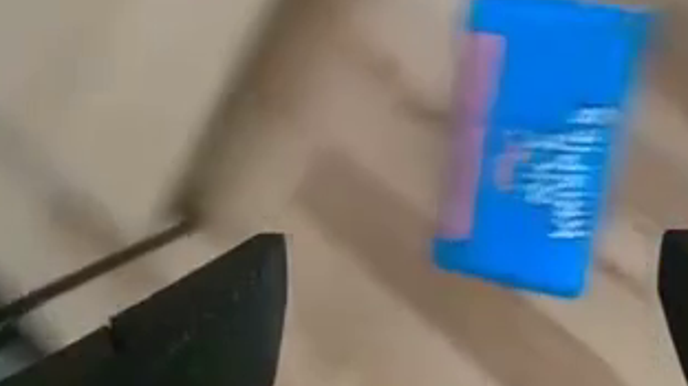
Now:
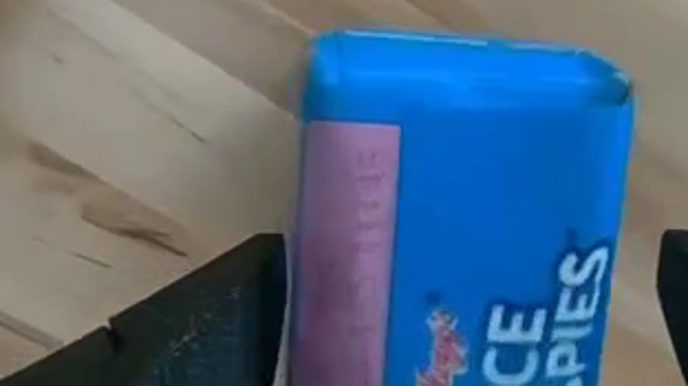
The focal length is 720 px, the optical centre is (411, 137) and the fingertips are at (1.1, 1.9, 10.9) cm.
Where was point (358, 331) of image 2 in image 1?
[472, 135]
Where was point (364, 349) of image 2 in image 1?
[474, 143]
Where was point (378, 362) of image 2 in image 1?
[479, 149]
